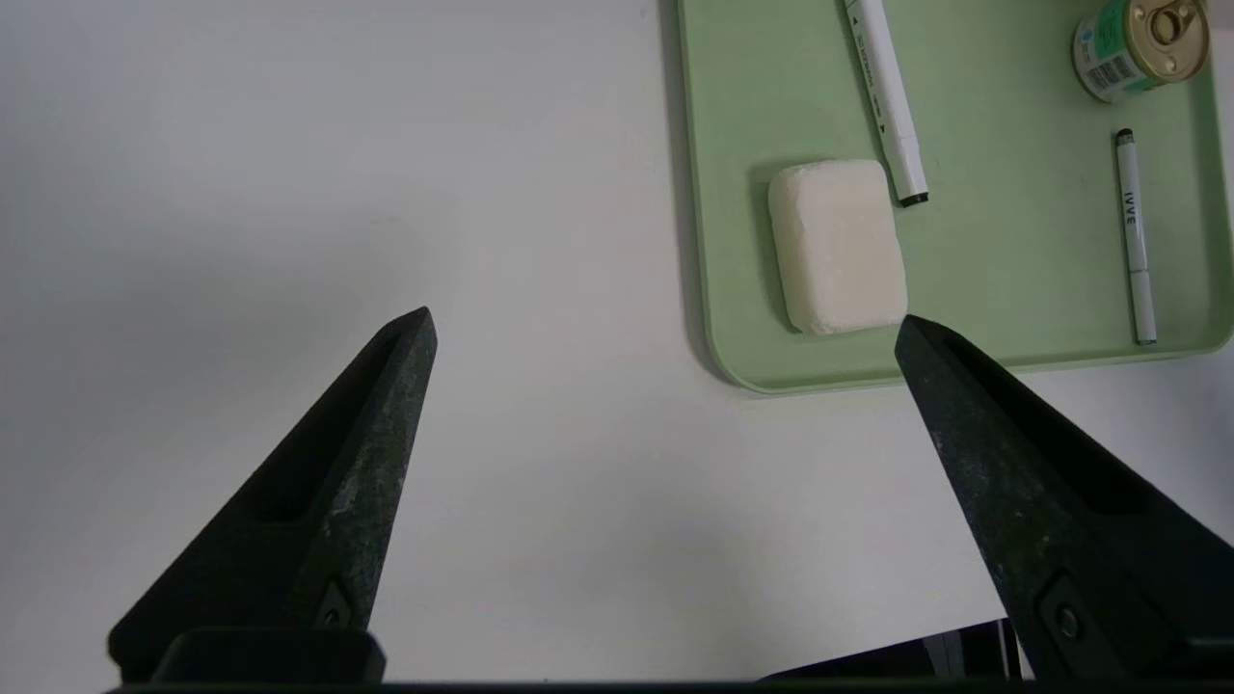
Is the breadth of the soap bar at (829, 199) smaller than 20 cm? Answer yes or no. Yes
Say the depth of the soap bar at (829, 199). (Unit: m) I'd estimate 0.306 m.
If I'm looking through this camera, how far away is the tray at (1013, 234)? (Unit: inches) Around 14.6 in.
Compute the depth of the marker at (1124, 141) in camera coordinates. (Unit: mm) 395 mm from the camera.
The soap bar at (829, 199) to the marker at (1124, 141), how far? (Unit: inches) It comes to 9.7 in.
